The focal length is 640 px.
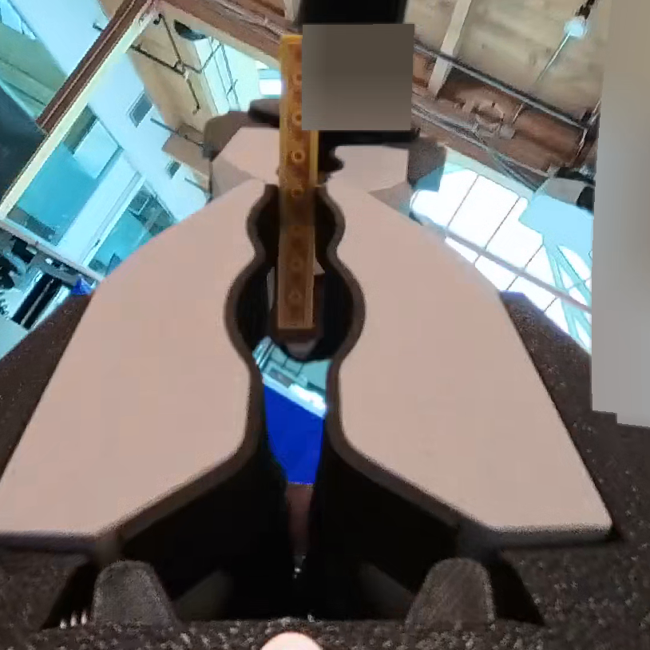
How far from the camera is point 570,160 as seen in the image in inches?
177.41

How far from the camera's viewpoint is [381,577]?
0.12 meters

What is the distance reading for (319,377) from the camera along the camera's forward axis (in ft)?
14.65

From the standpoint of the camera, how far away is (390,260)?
10.1 cm

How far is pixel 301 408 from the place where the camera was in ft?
1.62

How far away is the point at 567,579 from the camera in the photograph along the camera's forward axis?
65 mm

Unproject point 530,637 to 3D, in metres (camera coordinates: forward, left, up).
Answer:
(0.057, -0.016, -0.024)

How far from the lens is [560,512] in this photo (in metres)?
0.07

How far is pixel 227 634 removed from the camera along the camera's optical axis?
0.06m

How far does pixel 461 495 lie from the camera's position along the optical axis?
7.1cm
